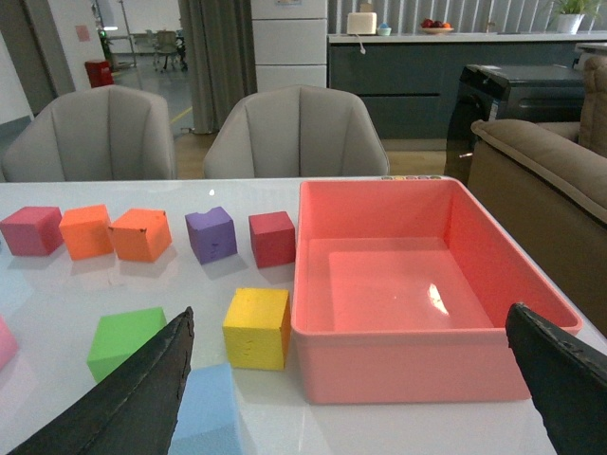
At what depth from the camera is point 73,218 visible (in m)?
0.58

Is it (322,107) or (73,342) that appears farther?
(322,107)

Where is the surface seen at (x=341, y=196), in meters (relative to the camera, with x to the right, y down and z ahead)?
(0.060, -0.056, 0.599)

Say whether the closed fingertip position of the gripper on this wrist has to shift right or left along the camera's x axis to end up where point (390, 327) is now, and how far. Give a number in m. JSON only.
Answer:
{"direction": "right", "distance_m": 0.097}

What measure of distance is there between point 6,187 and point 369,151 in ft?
2.87

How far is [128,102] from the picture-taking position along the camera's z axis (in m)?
1.06

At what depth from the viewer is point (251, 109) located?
104.4 cm

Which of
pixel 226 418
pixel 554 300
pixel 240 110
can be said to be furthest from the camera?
pixel 240 110

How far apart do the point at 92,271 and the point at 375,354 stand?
0.46 m

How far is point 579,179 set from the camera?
3.594 ft

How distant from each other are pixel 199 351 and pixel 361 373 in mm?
196

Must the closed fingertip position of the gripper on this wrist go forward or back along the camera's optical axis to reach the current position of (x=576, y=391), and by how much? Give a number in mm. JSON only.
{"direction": "back", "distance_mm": 24}

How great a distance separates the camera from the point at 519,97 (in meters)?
1.70

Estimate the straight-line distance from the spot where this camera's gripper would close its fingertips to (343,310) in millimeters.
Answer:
395

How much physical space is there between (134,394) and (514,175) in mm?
1591

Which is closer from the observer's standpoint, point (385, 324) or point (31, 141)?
point (385, 324)

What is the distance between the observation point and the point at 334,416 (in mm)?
360

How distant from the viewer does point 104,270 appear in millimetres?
573

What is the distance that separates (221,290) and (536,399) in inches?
18.67

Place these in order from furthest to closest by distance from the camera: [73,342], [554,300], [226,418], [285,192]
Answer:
[285,192], [73,342], [554,300], [226,418]

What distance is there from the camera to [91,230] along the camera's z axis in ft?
1.91

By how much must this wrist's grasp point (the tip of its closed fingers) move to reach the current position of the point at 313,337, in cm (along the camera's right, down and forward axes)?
(0.0, 6.4, 20.7)

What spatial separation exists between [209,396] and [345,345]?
0.12 metres

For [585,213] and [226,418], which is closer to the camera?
[226,418]

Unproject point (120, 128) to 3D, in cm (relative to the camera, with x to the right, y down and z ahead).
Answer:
(-52.0, -29.5, 106.6)

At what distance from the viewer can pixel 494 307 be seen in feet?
1.48

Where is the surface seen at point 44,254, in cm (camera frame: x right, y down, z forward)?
(-42.0, 3.6, 60.5)
